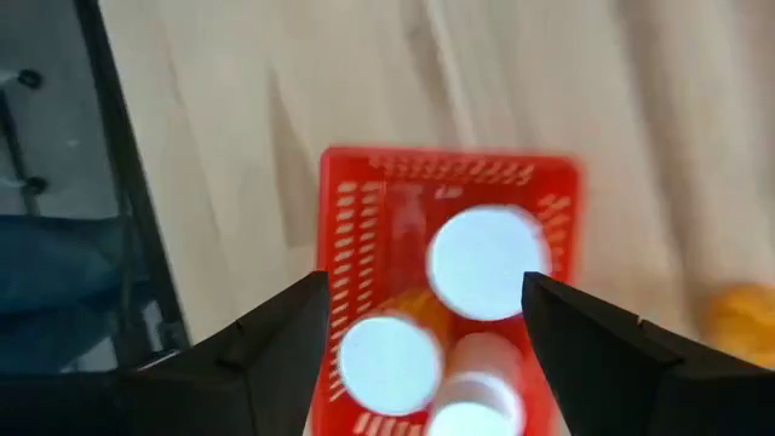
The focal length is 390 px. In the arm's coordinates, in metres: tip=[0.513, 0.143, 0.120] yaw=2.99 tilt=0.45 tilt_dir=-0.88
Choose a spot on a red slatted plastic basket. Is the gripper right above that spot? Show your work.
Red slatted plastic basket: at (541, 189)
Where the gripper would land: (463, 259)
Offset right in the image ≈ 0.028 m
Offset up in the image ≈ 0.028 m
Image right, in the arm's axes = (cos(yaw), sin(yaw)) = (cos(2.99), sin(2.99)) = (-0.989, 0.151)
Image up, in the arm's axes = (-sin(yaw), cos(yaw)) = (-0.151, -0.989)
Move = offset right · image right + offset up · image up = 0.028 · (-0.989, 0.151) + 0.028 · (-0.151, -0.989) = (-0.032, -0.023) m
New position = tip + move = (0.513, 0.143) + (-0.032, -0.023) = (0.481, 0.120) m
Length of the move = √((-0.032)² + (-0.023)²) = 0.039 m
Lined up (within 0.02 m)? 0.039 ≥ 0.02, so no
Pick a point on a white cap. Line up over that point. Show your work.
White cap: at (488, 244)
Where the gripper would land: (463, 259)
Offset right in the image ≈ 0.009 m
Offset up in the image ≈ 0.005 m
Image right, in the arm's axes = (cos(yaw), sin(yaw)) = (cos(2.99), sin(2.99)) = (-0.989, 0.151)
Image up, in the arm's axes = (-sin(yaw), cos(yaw)) = (-0.151, -0.989)
Move = offset right · image right + offset up · image up = 0.009 · (-0.989, 0.151) + 0.005 · (-0.151, -0.989) = (-0.010, -0.004) m
New position = tip + move = (0.513, 0.143) + (-0.010, -0.004) = (0.503, 0.139) m
Length of the move = √((-0.010)² + (-0.004)²) = 0.011 m
Lined up already (within 0.02 m)? 0.011 < 0.02, so yes
